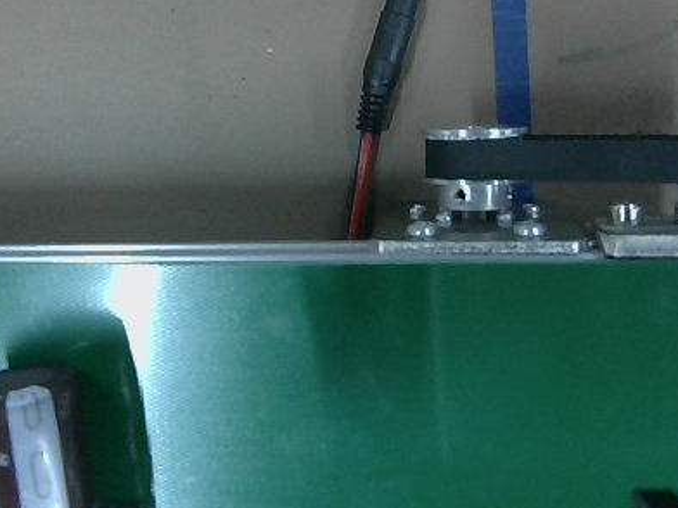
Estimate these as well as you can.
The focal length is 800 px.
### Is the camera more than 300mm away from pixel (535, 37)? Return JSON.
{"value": false}

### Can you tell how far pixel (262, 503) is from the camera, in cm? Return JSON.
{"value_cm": 19.9}

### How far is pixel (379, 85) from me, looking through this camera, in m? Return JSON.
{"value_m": 0.233}

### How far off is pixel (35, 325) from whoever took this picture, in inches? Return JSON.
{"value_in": 7.8}

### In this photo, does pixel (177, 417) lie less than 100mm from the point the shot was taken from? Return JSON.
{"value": false}

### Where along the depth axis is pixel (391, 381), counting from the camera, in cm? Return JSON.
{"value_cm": 18.8}

